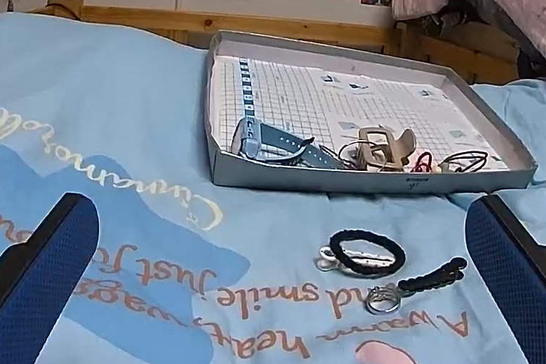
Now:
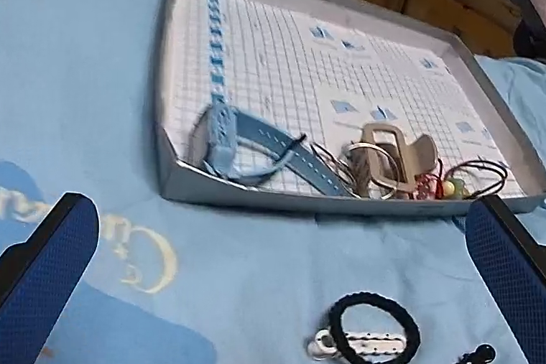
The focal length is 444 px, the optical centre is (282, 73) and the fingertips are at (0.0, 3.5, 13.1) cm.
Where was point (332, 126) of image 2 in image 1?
[340, 138]
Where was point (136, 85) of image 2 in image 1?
[190, 116]
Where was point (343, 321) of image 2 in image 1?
[343, 246]
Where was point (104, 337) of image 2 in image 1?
[172, 246]
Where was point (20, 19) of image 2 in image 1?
[104, 77]
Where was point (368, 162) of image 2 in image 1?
[362, 150]
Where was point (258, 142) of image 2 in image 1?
[280, 144]
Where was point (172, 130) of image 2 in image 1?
[217, 137]
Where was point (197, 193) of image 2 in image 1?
[237, 179]
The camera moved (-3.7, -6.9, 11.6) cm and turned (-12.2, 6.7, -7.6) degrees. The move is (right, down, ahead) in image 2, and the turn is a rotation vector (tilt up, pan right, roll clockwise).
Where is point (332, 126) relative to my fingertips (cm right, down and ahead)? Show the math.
In image 1: (340, 138)
Lens distortion: small
Corrected for the turn = (340, 138) rotated by (12.2, -6.7, 7.6) degrees = (285, 47)
Parallax in y = 47 − 126 = -79 px
Pixels from centre = 47 − 73 = -26 px
Depth = (focal length × move down − pixels from centre × move ahead) / parallax = (444 × (-6.9) − (-26) × 11.6) / (-79) = (-3063.6 − (-301.6)) / (-79) = -2762 / (-79) = 35.0 cm
Right of the camera = (x − centre x) × depth / focal length = (332 − 282) × 35.0 / 444 = 3.9 cm
Down from the camera = (y − centre y) × depth / focal length = (126 − 73) × 35.0 / 444 = 4.2 cm
From the fingertips = (right, down, depth) − fingertips = (3.9, 4.2, 35.0) − (0.0, 3.5, 13.1) = (3.9, 0.7, 21.9) cm
Between the fingers? no
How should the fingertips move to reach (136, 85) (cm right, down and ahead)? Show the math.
In image 1: (190, 116)
Lens distortion: small
Corrected for the turn = (190, 116) rotated by (12.2, -6.7, 7.6) degrees = (135, 4)
Parallax in y = 4 − 85 = -81 px
Pixels from centre = 4 − 73 = -69 px
Depth = (focal length × move down − pixels from centre × move ahead) / parallax = (444 × (-6.9) − (-69) × 11.6) / (-81) = (-3063.6 − (-800.4)) / (-81) = -2263.2 / (-81) = 27.9 cm
Right of the camera ≈ -9.6 cm
Down from the camera ≈ 0.8 cm
From the fingertips = (right, down, depth) − fingertips = (-9.6, 0.8, 27.9) − (0.0, 3.5, 13.1) = (-9.6, -2.7, 14.8) cm
Between the fingers? no
